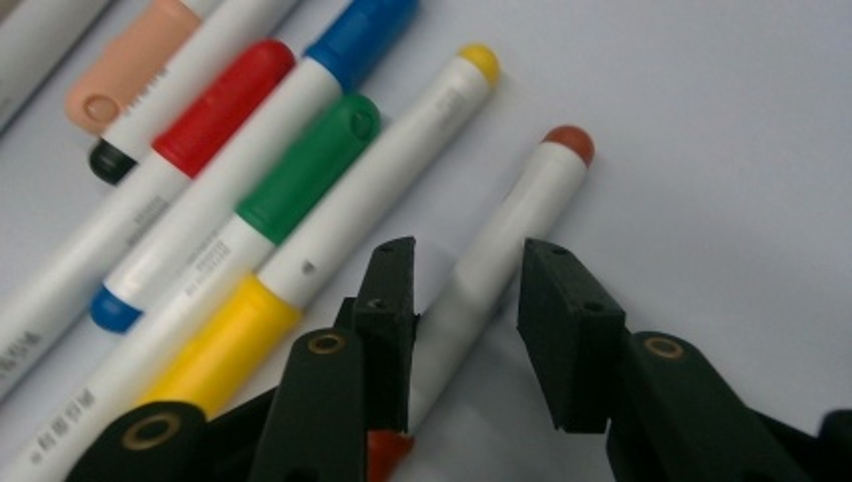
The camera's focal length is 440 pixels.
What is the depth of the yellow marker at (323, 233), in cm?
11.8
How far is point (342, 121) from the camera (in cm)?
12.0
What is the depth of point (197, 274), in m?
0.11
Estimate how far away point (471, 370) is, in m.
0.12
